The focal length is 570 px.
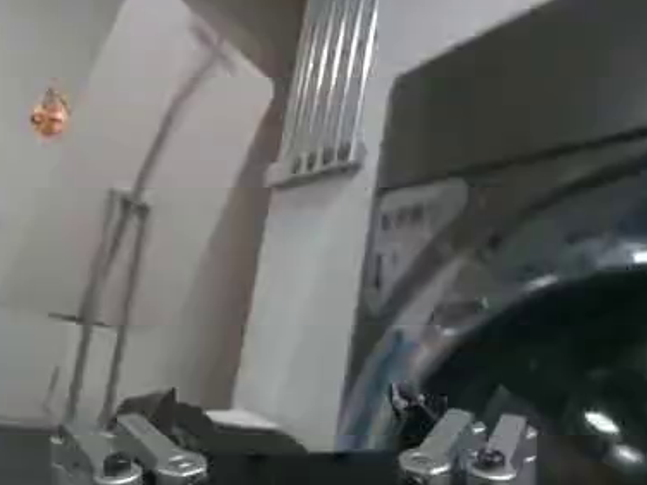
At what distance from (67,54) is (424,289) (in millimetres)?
3310

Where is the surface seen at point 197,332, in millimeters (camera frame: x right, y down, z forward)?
(-780, 553, 3423)

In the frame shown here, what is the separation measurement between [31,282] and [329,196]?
1122 millimetres

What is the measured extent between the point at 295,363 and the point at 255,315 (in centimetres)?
37.7

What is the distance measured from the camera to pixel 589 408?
0.435 metres

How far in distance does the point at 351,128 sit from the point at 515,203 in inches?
67.97

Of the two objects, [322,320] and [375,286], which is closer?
[375,286]

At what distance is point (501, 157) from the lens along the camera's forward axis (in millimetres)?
504

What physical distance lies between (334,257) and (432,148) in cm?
148.1

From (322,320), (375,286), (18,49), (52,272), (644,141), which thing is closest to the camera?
(644,141)

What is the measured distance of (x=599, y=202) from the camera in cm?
41.0

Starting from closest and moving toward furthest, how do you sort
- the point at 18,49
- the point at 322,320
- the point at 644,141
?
the point at 644,141 < the point at 322,320 < the point at 18,49

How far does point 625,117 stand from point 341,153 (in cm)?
171.1

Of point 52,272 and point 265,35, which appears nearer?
point 52,272

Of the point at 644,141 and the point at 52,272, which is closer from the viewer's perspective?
the point at 644,141

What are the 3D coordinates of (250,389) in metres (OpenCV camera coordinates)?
(-0.296, 0.589, 2.246)

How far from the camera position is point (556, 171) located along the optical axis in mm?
459

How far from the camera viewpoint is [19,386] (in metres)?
2.925

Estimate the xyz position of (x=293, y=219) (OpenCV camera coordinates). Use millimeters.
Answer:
(-128, -93, 2328)

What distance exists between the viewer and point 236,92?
1.816 m

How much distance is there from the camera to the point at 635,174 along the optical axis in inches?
15.72

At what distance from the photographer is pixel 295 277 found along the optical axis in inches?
86.98

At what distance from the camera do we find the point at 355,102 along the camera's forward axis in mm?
2191
